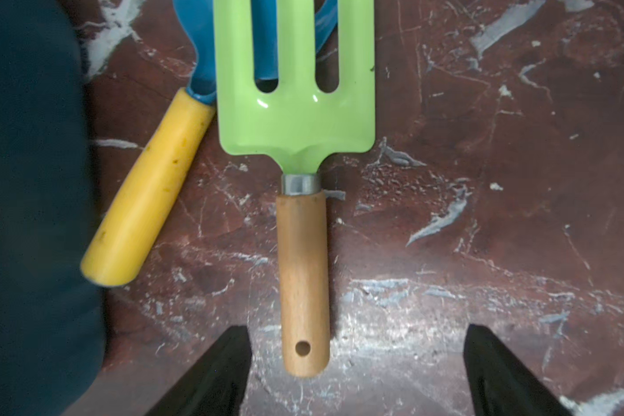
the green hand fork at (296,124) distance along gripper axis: 6.8 centimeters.
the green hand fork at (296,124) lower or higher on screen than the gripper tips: Higher.
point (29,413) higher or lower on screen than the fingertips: Lower.
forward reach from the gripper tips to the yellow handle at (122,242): 5.2 centimeters.
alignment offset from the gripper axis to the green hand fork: 2.8 centimeters to the left, 4.4 centimeters up.
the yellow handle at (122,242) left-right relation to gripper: Left.
